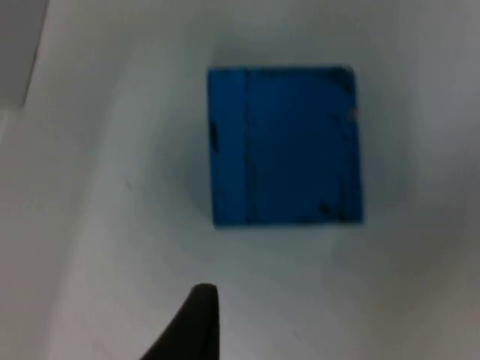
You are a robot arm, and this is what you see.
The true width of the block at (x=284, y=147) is 5.1 cm.
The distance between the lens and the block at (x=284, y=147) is 15.6 cm.
